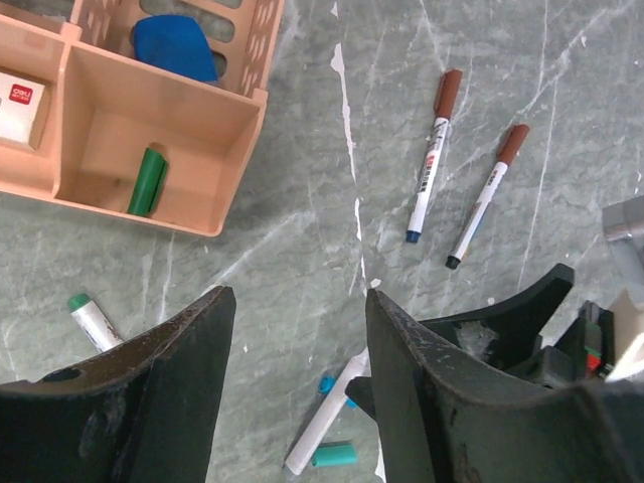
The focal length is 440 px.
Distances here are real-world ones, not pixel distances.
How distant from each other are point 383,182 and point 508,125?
13.6 centimetres

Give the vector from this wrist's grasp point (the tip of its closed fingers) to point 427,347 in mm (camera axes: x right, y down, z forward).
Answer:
(30, 4, -57)

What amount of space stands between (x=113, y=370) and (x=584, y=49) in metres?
0.487

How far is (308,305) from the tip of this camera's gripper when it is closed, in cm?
15.7

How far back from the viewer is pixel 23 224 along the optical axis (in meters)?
0.240

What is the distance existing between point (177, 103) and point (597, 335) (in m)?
0.229

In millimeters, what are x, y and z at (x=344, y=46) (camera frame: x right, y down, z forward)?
(16, -142, 317)

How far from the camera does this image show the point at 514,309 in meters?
0.255

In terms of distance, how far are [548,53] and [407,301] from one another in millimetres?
266

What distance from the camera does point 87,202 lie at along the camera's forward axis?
0.249 metres

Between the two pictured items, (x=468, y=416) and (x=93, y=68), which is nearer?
(x=468, y=416)

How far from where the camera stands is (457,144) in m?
0.354

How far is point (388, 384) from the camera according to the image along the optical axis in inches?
3.60

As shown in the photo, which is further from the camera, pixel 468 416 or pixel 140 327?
pixel 140 327

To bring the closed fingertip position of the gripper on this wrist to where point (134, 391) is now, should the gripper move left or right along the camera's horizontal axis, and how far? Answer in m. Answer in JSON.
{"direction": "left", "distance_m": 0.023}

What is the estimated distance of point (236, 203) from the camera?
0.286 m

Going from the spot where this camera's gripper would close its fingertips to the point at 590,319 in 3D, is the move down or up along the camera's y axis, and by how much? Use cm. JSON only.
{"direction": "down", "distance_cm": 1.9}

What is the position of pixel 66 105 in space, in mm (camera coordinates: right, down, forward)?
(-111, -59, 186)

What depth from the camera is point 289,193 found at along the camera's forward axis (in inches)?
11.79

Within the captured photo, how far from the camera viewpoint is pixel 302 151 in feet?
0.995

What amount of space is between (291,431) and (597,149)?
1.246 feet

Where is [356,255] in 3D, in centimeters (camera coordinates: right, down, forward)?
(2.5, 1.0, 31.9)

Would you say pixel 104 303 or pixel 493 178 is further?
pixel 493 178

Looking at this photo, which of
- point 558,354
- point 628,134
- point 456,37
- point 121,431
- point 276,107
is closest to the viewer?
point 121,431

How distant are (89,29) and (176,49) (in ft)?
0.189

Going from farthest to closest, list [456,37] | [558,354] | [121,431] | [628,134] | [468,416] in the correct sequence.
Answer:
[628,134]
[456,37]
[558,354]
[121,431]
[468,416]

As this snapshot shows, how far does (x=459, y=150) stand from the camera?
0.355 meters
